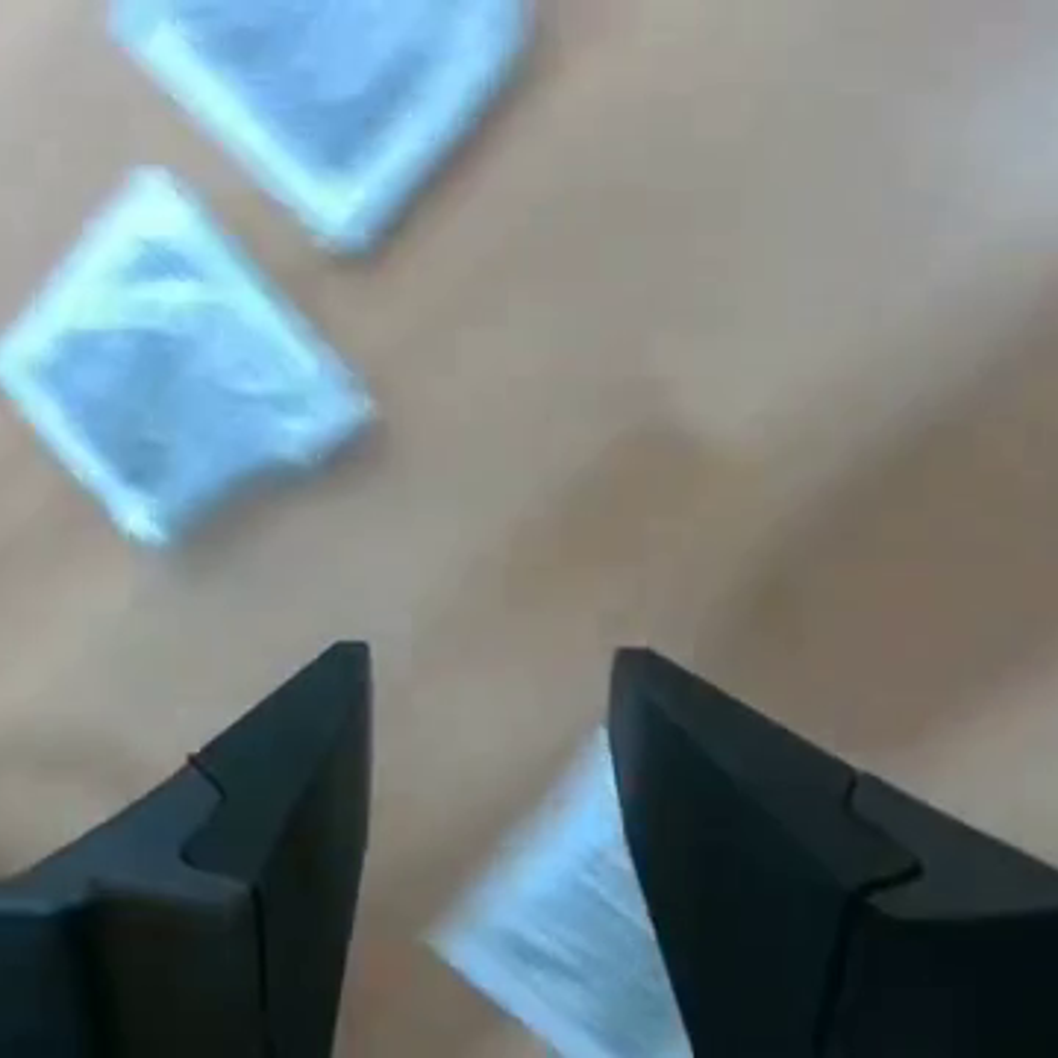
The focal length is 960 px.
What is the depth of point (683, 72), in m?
0.140
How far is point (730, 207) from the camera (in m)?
0.143
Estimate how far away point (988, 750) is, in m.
0.149
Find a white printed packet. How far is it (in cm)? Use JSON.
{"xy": [180, 386], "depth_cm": 16.7}
